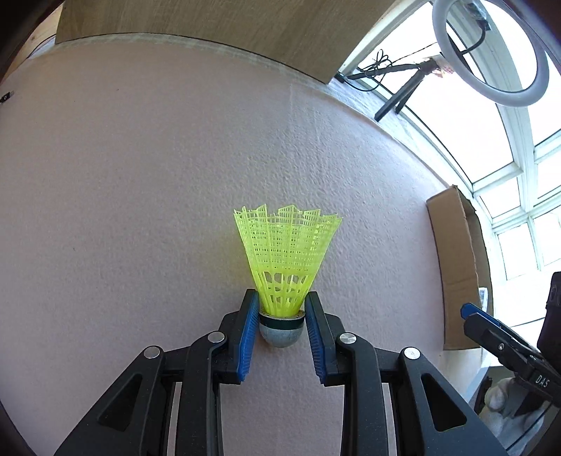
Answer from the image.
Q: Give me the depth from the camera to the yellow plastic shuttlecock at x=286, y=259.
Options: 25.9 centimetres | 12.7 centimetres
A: 12.7 centimetres
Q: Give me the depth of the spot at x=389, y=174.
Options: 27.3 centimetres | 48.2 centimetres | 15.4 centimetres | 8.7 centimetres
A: 27.3 centimetres
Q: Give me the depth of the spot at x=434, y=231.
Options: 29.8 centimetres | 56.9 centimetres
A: 29.8 centimetres
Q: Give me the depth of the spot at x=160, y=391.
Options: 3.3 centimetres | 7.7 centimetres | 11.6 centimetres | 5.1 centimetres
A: 5.1 centimetres
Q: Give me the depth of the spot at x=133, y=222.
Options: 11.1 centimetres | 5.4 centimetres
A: 11.1 centimetres
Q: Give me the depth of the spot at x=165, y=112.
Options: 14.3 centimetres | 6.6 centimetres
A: 14.3 centimetres
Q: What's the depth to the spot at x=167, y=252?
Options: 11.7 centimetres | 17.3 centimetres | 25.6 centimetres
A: 11.7 centimetres
